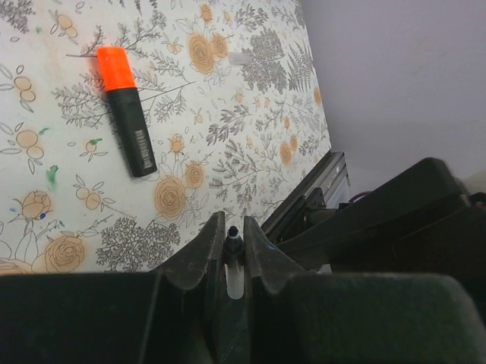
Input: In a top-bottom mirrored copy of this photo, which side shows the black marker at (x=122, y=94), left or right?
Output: Left
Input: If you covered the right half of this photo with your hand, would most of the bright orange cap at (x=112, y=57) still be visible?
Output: Yes
